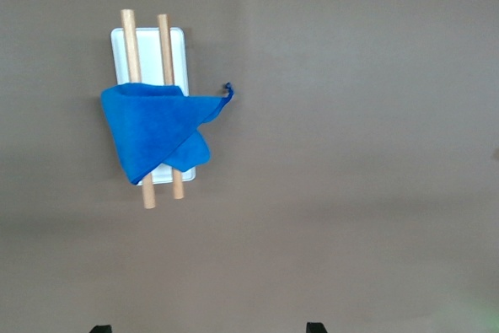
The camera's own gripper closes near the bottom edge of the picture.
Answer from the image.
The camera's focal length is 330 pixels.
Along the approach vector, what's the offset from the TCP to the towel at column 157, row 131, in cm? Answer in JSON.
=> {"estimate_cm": 25.9}
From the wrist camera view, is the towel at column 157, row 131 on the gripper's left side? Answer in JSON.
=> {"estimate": true}
